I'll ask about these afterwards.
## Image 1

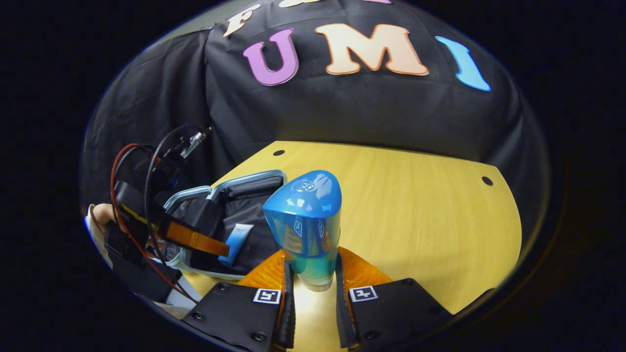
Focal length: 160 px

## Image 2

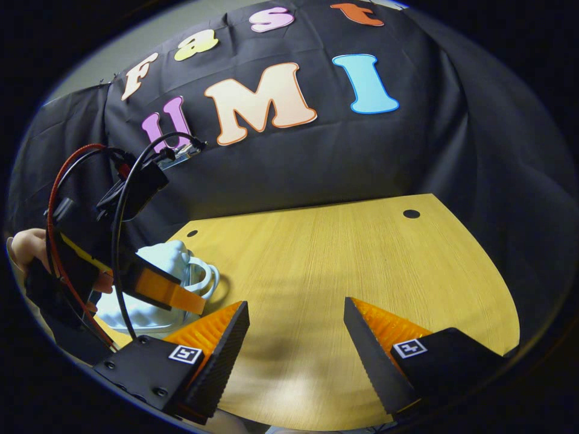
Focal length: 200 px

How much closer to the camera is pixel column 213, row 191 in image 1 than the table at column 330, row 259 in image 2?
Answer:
0.071 m
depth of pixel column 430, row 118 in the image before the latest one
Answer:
0.412 m
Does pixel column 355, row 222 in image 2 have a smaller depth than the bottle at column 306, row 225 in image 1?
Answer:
no
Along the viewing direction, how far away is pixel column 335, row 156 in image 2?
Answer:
0.632 m
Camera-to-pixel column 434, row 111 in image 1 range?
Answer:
0.383 m
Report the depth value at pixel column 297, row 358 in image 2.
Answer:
0.241 m
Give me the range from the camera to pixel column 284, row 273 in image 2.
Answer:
0.454 m
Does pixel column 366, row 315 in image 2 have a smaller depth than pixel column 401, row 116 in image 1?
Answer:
yes
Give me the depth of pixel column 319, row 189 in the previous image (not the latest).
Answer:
0.080 m
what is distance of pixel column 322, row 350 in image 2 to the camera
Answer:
0.248 m
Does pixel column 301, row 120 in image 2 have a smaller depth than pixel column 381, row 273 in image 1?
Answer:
no
